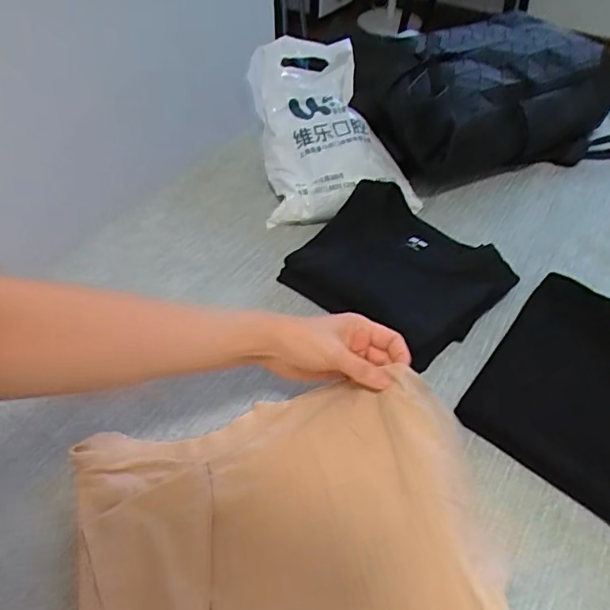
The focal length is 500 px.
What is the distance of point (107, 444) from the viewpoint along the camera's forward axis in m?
0.481

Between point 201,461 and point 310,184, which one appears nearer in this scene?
point 201,461

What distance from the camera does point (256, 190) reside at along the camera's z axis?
77.7 centimetres

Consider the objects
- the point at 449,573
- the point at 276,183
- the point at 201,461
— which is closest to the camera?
the point at 449,573

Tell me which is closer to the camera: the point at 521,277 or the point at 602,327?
the point at 602,327

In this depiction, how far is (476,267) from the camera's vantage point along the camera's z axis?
0.598 m

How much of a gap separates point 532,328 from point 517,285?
7.2 centimetres

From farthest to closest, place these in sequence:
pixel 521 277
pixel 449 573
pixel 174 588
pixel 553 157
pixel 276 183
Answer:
pixel 553 157, pixel 276 183, pixel 521 277, pixel 174 588, pixel 449 573

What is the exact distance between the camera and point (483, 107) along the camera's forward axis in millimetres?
725

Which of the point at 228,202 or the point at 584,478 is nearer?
the point at 584,478

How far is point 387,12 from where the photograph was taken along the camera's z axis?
2.458m

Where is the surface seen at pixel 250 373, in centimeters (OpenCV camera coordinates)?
(-6.0, 7.4, 53.9)

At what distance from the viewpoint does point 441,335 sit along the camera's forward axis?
0.551 m

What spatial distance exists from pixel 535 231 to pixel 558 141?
0.651 feet

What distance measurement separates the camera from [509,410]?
51.7cm

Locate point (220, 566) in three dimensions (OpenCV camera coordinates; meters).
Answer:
(-0.070, 0.217, 0.411)

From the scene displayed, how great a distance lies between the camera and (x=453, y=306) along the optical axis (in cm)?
55.9

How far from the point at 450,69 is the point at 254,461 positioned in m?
0.640

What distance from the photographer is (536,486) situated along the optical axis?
47.2 centimetres

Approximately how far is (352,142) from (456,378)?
380 mm

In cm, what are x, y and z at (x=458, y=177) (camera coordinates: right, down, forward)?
(23.7, -19.6, 76.3)

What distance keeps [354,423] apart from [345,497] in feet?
0.203

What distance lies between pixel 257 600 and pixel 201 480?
11.4cm
